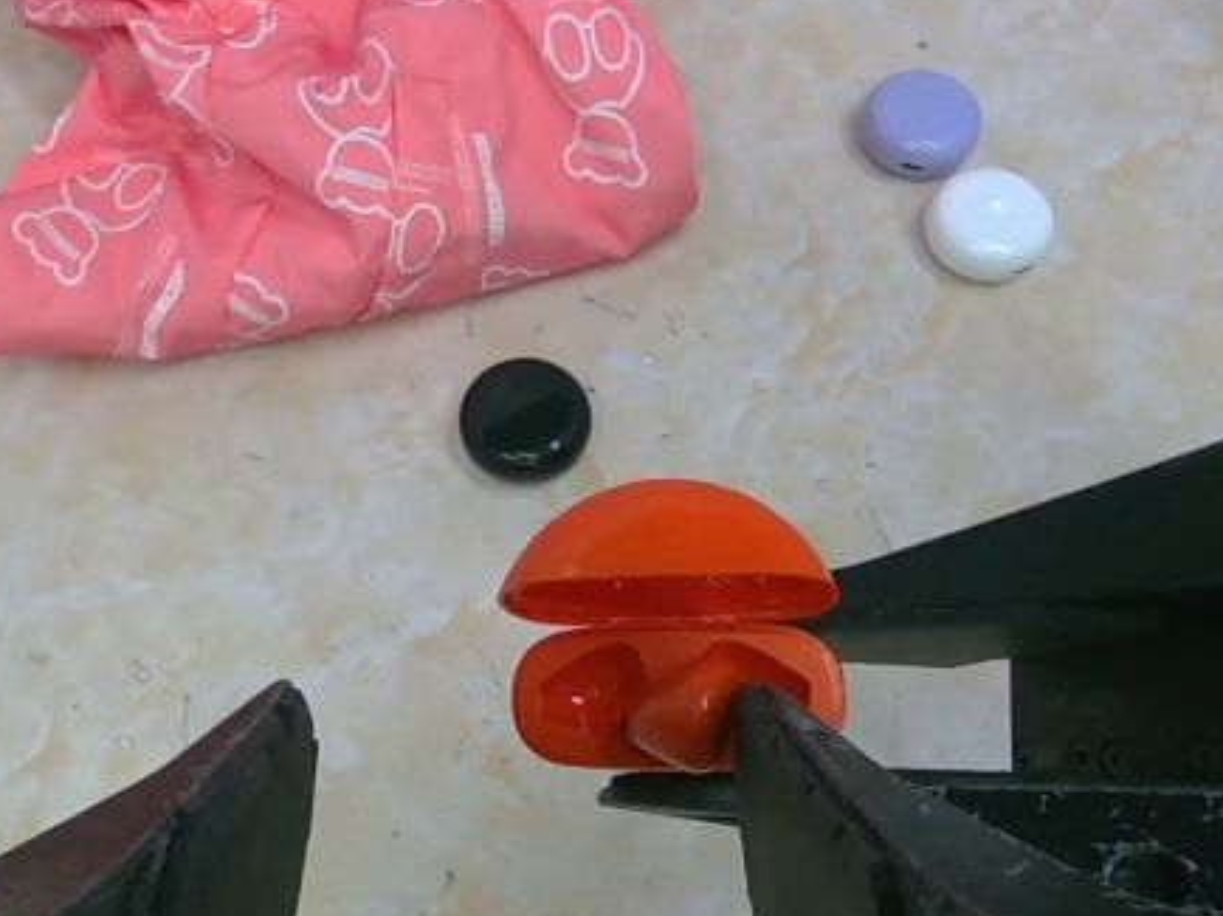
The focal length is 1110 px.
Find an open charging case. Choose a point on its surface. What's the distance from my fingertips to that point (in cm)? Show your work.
Where the fingertips would meet: at (525, 713), depth ~ 14.9 cm
Open charging case: at (669, 632), depth ~ 15.9 cm
Forward = object depth - fingertip depth = 15.9 - 14.9 = 1.0 cm
Right of the fingertips ~ 2.1 cm
Down from the fingertips ~ -1.0 cm
Distance = sqrt(forward**2 + right**2 + down**2) = sqrt(1.0**2 + 2.1**2 + (-1.0)**2) = 2.5 cm
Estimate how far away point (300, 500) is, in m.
0.411
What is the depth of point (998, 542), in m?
0.153
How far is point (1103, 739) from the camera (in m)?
0.178
